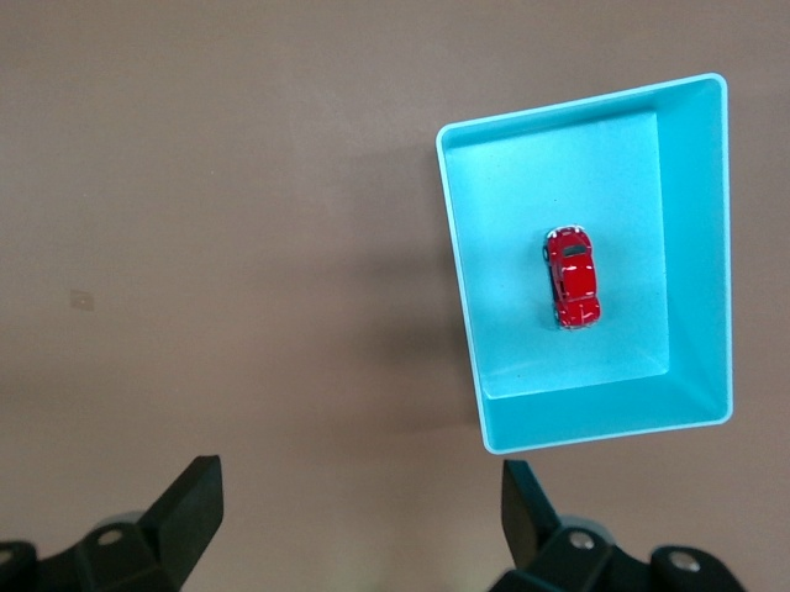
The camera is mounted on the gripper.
Left or right of the claw is the tiny glossy red car?
Right.

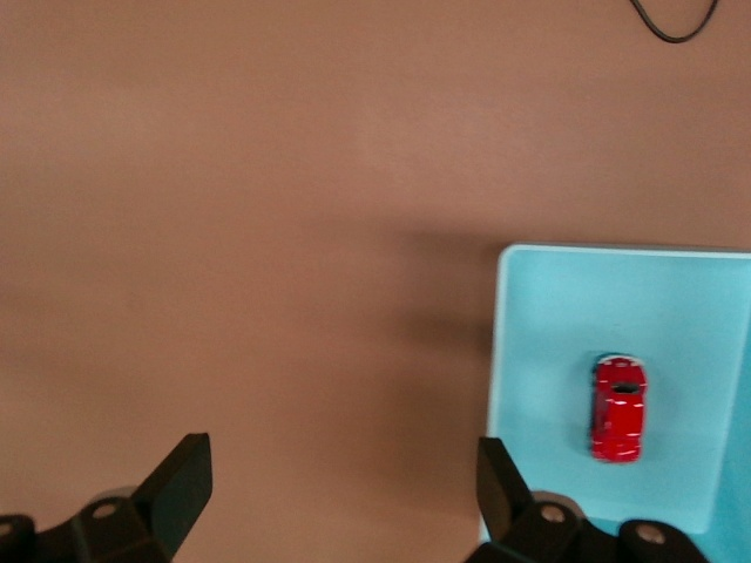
Left or right of the claw is the tiny glossy red car?
Right.

